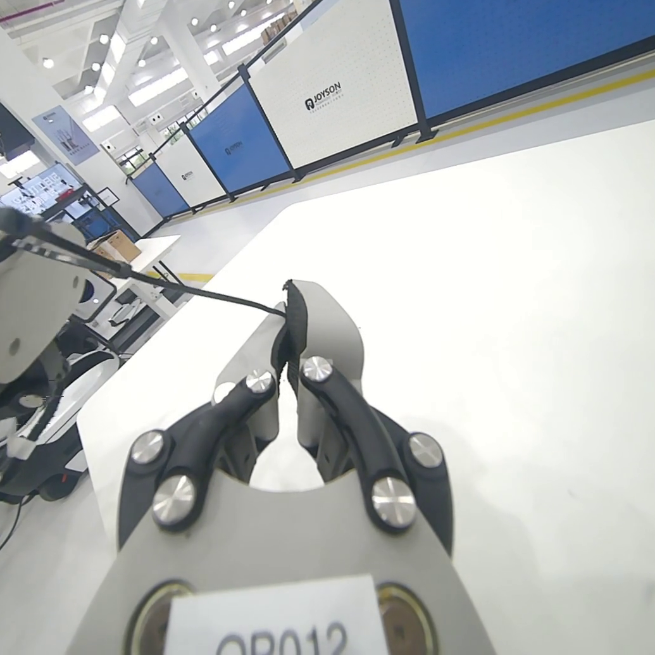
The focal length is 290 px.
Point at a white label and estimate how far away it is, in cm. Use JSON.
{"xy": [332, 616], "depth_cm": 4.4}
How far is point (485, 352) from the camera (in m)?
0.20
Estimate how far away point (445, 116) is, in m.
1.92
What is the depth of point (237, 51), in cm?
480.4
